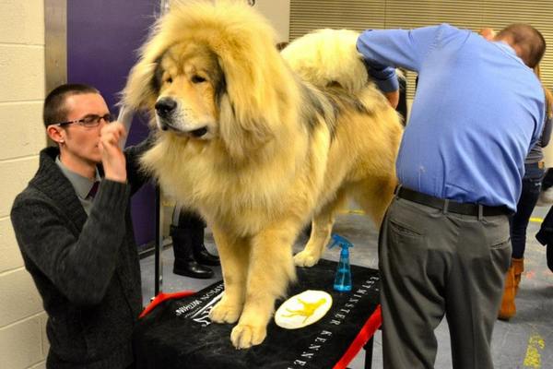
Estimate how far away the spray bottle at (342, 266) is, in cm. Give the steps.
Opposite edges: (341, 235), (341, 292)
Physical size ≈ 25.5 cm
Size in the image = 292 - 235 = 57 px
Focal length ≈ 520 px
Depth = focal length · physical size / size in the image = 520 · 25.5 / 57 = 232.6 cm
